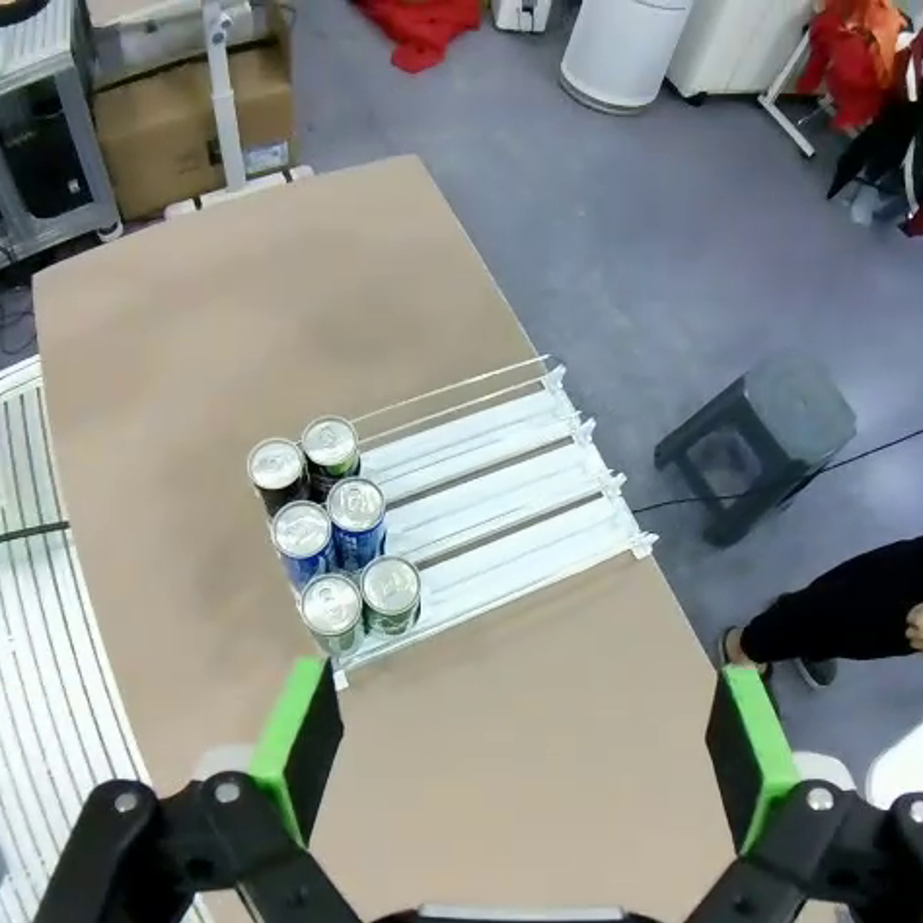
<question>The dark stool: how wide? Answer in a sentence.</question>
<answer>For the dark stool, the width is 29.7 centimeters.</answer>
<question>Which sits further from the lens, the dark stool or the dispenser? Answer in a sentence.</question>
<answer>Between the dispenser and the dark stool, the more distant from the lens is the dark stool.</answer>
